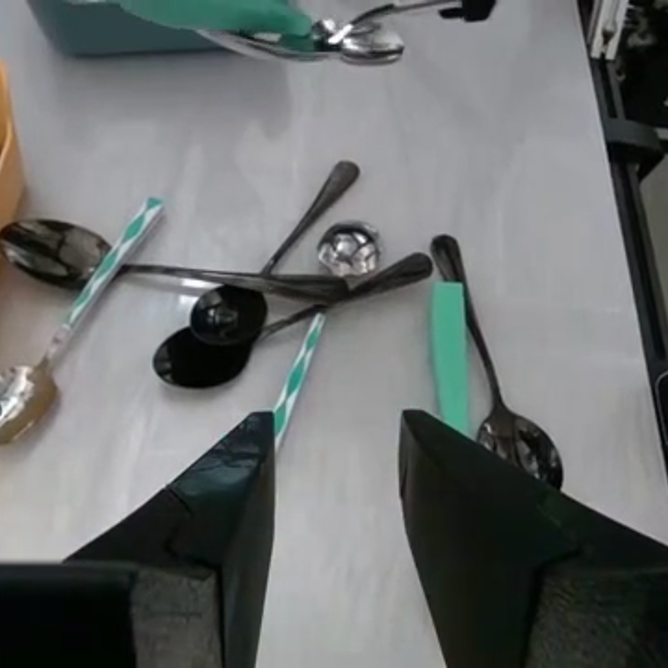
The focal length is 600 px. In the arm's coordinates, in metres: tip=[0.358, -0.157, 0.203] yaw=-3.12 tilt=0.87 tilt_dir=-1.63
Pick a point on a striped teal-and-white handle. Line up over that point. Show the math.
Striped teal-and-white handle: at (147, 216)
Spot straight below the gripper: (258, 589)
Error right in the picture ~ -0.072 m
Error up in the picture ~ 0.212 m
Picture right, in the arm's axes = (cos(yaw), sin(yaw)) = (cos(-3.12), sin(-3.12)) = (-1.000, -0.022)
Picture up, in the arm's axes = (-sin(yaw), cos(yaw)) = (0.022, -1.000)
Move = error right * picture right + error up * picture up = -0.072 * (-1.000, -0.022) + 0.212 * (0.022, -1.000) = (0.077, -0.210) m
New position = tip + move = (0.358, -0.157) + (0.077, -0.210) = (0.435, -0.367) m
Distance to move = sqrt(0.077**2 + (-0.210)**2) = 0.224 m
Lined up before moving (within 0.02 m)? 0.224 >= 0.02, so no
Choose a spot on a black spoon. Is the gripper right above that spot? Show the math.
Black spoon: at (511, 435)
Spot straight below the gripper: (258, 589)
Error right in the picture ~ 0.130 m
Error up in the picture ~ 0.074 m
Picture right, in the arm's axes = (cos(yaw), sin(yaw)) = (cos(-3.12), sin(-3.12)) = (-1.000, -0.022)
Picture up, in the arm's axes = (-sin(yaw), cos(yaw)) = (0.022, -1.000)
Move = error right * picture right + error up * picture up = 0.130 * (-1.000, -0.022) + 0.074 * (0.022, -1.000) = (-0.128, -0.077) m
New position = tip + move = (0.358, -0.157) + (-0.128, -0.077) = (0.230, -0.234) m
Distance to move = sqrt((-0.128)**2 + (-0.077)**2) = 0.149 m
Lined up (within 0.02 m)? 0.149 >= 0.02, so no
